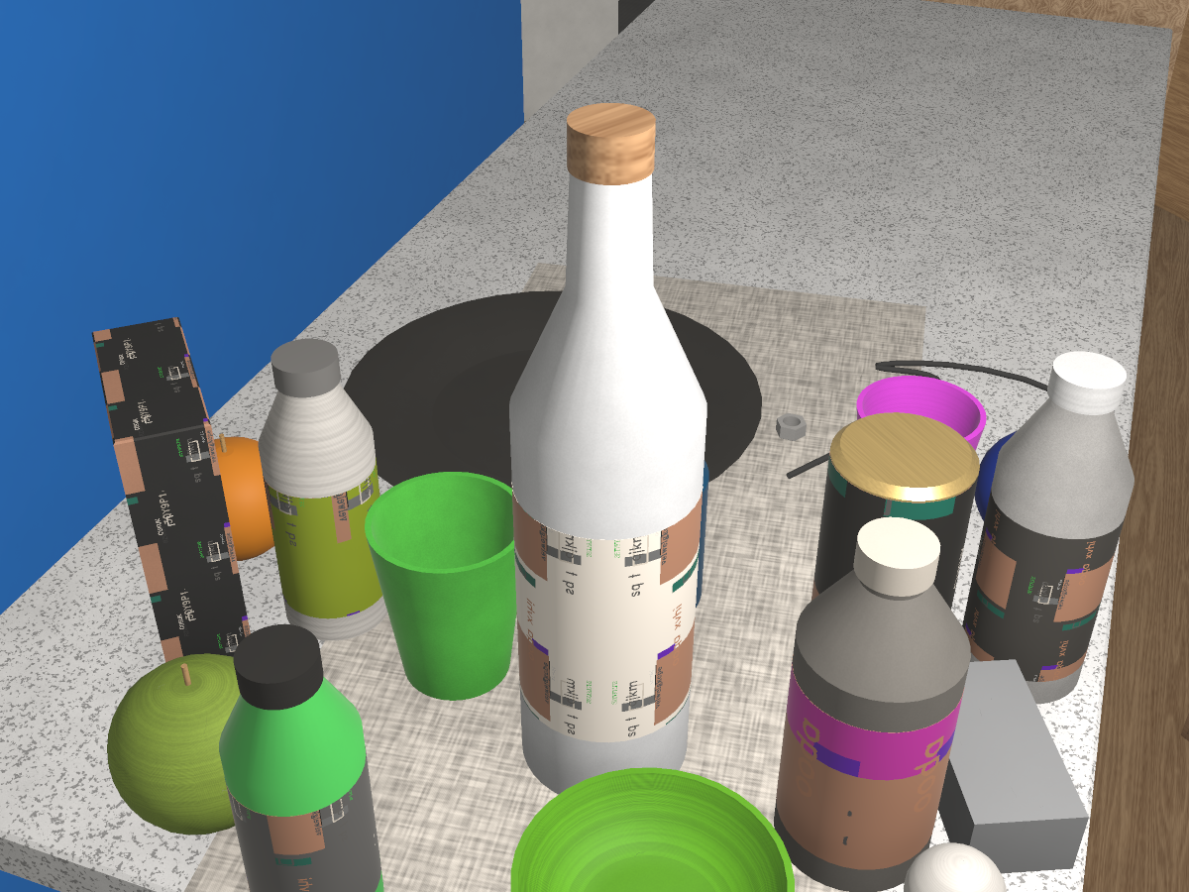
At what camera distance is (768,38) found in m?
1.422

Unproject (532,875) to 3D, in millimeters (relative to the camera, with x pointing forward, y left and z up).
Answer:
(558, 25, -172)

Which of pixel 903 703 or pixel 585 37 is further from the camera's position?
pixel 585 37

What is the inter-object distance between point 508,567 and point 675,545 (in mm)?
108

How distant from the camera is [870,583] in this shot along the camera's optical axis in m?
0.508

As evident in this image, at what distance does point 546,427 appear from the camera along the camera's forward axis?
510 mm

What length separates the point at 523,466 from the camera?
0.527m

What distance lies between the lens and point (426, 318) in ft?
3.030

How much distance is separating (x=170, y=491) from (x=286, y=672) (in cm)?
12.2

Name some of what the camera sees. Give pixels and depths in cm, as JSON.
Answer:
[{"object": "nut", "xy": [791, 426], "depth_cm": 83.7}, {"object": "box", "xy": [172, 487], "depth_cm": 56.8}]

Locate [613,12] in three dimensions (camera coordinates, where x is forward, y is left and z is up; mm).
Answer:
(3634, -50, 1129)

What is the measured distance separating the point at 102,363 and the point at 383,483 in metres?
0.234

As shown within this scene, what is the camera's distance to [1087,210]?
109.9 centimetres

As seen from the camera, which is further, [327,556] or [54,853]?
[327,556]

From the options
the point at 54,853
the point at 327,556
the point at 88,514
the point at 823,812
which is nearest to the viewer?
the point at 823,812

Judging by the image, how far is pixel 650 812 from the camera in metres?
0.591

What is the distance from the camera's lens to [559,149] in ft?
3.914

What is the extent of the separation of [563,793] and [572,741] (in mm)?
23
